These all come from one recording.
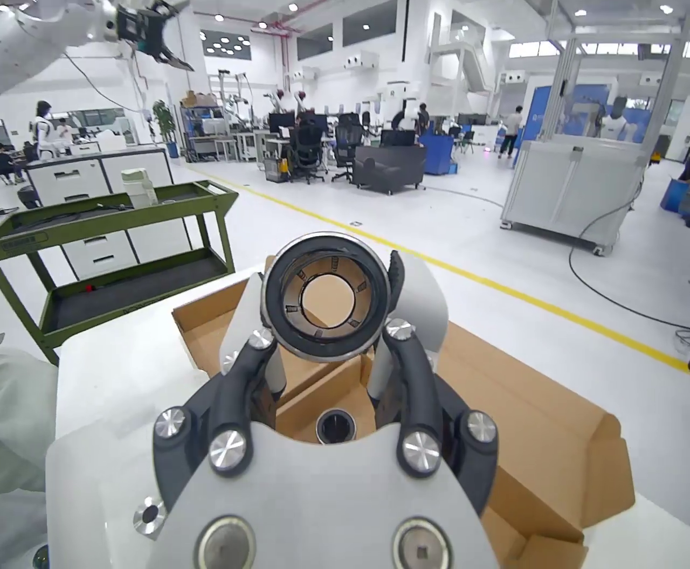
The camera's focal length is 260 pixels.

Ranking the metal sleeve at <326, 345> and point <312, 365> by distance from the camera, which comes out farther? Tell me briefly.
Point <312, 365> is more distant.
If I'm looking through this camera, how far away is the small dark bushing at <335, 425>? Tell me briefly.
The depth is 1.1 ft.
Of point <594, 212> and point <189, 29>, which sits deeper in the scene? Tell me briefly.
point <189, 29>
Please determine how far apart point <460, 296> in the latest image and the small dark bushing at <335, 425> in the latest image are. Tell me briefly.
That's roughly 5.0 ft.
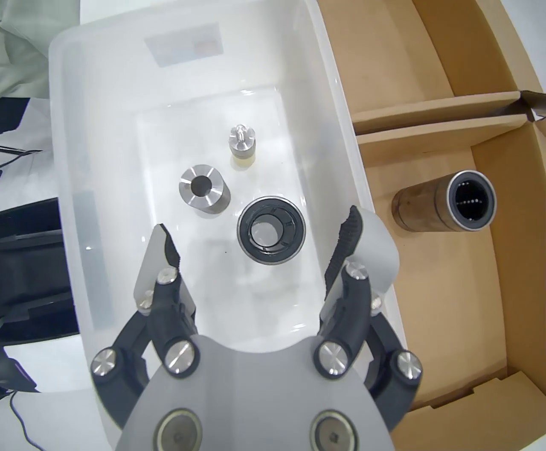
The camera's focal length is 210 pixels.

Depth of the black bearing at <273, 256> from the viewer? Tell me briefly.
0.5 ft from the camera.
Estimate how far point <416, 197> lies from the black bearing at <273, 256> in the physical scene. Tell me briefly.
roughly 0.5 ft
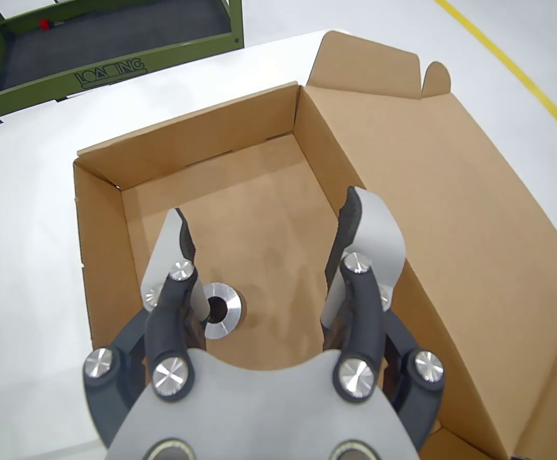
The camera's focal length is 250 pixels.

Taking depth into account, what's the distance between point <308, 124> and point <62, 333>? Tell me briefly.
Around 1.0 ft, point to point.
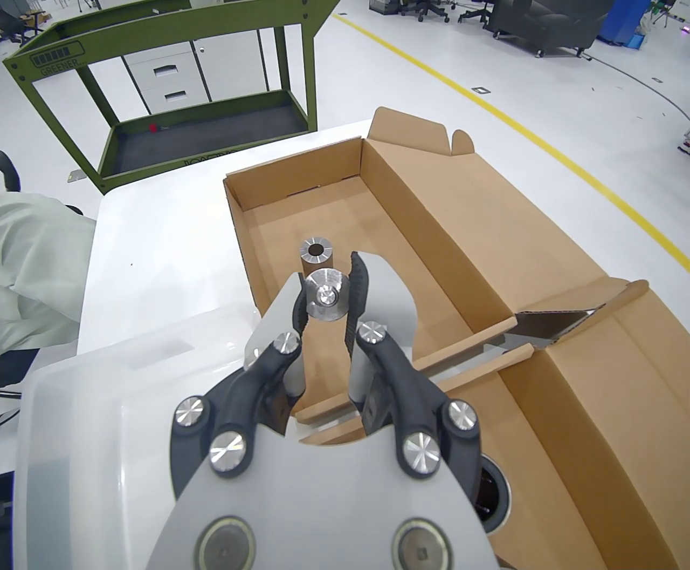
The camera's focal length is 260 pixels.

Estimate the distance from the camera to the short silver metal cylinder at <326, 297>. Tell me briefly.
0.4 ft from the camera.
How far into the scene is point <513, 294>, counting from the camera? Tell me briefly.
Roughly 0.8 ft.
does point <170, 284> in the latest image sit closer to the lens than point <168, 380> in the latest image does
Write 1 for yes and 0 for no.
0
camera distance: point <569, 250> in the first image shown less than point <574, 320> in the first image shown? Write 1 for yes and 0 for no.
0
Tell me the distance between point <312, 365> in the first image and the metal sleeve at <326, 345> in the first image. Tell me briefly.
Roughly 1.3 ft in a straight line.
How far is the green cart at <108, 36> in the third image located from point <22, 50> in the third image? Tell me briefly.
Around 0.8 ft.
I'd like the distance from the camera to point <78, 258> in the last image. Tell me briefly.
Close to 1.3 ft.
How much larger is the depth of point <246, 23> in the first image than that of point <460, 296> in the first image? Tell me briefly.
by 15.1 ft
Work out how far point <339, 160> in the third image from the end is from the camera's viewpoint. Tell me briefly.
Around 0.5 ft.
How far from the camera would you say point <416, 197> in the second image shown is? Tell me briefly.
That's 0.6 ft.
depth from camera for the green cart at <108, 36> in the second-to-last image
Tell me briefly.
That's 1.9 ft.
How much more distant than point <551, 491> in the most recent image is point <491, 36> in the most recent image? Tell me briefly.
My estimate is 8.5 ft.
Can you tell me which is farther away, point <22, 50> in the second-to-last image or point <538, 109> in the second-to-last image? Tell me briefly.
It's point <538, 109> in the second-to-last image.
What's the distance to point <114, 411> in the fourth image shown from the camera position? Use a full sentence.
The camera is 0.8 ft from point <114, 411> in the fourth image shown.
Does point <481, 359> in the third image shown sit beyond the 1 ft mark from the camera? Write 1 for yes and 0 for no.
0
